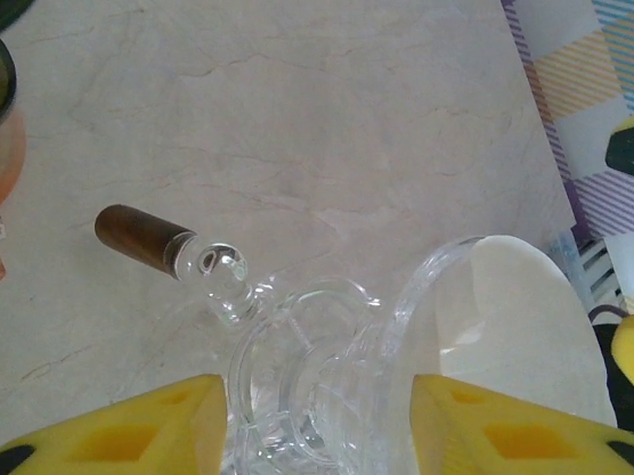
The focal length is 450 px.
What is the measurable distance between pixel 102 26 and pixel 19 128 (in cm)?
8.1

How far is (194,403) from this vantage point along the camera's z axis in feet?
0.249

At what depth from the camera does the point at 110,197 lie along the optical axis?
25.0 cm

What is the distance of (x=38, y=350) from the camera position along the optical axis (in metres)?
0.218

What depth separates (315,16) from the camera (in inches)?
14.54

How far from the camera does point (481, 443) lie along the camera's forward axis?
0.064 m

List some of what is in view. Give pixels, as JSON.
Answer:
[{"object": "filter", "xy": [527, 330]}]

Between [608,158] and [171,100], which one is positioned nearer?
[608,158]

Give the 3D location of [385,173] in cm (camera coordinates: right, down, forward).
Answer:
(5.9, -5.5, 38.6)

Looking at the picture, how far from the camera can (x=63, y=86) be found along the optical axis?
0.805 ft

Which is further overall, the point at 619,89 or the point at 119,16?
the point at 619,89

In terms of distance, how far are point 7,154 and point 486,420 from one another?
25.0cm

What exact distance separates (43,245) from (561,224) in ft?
1.831

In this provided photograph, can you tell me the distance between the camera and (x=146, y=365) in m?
0.247

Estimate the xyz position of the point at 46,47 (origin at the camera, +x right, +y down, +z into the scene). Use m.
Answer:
(-0.150, -0.106, 0.243)

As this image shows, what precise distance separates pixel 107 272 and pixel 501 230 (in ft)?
1.277

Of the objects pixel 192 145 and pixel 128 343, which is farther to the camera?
pixel 192 145

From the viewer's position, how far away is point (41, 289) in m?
0.224
